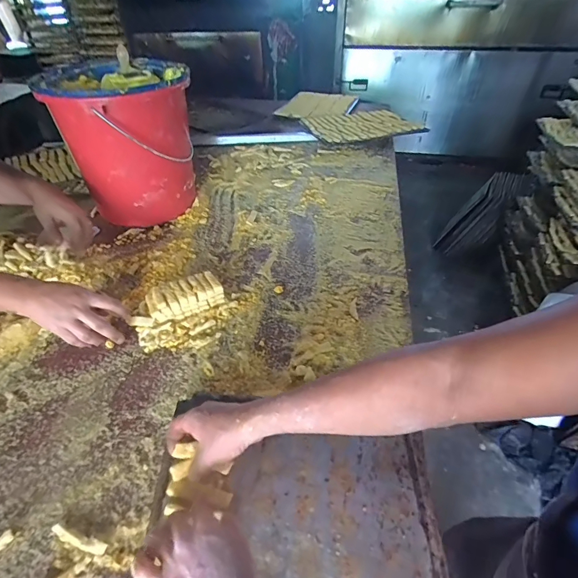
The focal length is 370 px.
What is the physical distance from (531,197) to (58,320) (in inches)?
73.94

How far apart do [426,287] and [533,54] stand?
1.567m

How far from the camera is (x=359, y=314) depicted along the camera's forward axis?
2.428ft

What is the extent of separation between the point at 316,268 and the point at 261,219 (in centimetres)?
25.2

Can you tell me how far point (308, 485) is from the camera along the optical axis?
0.480 metres

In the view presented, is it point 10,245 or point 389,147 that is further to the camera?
point 389,147

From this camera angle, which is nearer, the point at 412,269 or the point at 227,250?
the point at 227,250

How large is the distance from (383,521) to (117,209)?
882 millimetres

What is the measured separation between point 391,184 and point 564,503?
3.305ft

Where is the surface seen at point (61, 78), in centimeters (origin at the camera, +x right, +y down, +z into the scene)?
(-56.0, -52.0, 91.5)

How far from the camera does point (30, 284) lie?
2.080 feet

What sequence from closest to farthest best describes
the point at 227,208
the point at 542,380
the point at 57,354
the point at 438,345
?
the point at 542,380 → the point at 438,345 → the point at 57,354 → the point at 227,208

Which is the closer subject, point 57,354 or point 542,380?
point 542,380

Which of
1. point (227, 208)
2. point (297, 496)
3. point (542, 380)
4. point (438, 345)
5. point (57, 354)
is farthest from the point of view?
point (227, 208)

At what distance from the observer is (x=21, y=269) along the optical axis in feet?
2.749

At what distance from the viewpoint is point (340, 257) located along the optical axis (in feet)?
2.903

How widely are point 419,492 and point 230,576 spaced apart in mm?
247

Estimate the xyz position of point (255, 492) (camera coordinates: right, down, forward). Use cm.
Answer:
(-4.2, 26.2, 47.6)

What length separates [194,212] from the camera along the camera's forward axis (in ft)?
3.408

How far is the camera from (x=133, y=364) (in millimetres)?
650

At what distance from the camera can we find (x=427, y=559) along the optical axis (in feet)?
1.345

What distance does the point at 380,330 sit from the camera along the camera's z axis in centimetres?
70.9

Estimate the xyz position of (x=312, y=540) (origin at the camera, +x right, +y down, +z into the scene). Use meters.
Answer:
(0.028, 0.296, 0.436)
